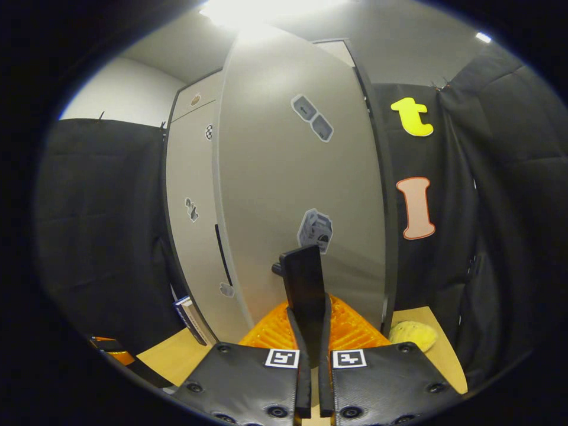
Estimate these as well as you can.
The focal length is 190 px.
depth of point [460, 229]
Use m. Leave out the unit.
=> 0.579
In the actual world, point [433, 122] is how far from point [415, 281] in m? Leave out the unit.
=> 0.908
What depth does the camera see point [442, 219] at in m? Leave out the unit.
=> 0.627
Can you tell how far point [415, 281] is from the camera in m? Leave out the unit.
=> 0.678
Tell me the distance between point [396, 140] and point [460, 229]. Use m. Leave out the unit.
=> 0.558
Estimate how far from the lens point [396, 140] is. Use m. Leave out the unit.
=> 0.693
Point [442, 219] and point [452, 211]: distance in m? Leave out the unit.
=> 0.069
